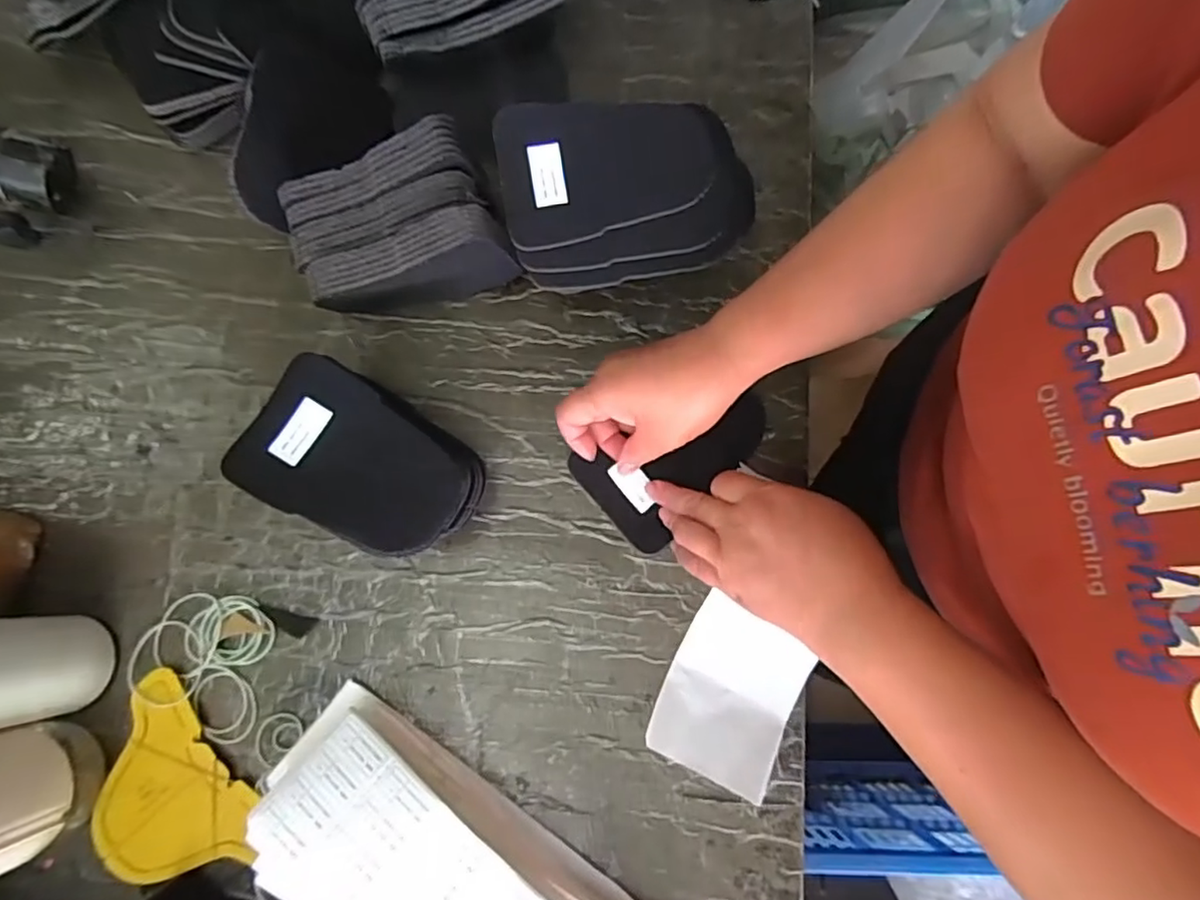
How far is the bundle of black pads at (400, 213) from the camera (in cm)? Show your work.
Endpoints: (298, 268), (478, 184)
True span ≈ 14.2 cm
Apparent span = √((478 - 298)² + (268 - 184)²) = 199 px
Focal length ≈ 620 px
Depth = focal length × true span / apparent span = 620 × 14.2 / 199 = 44.2 cm
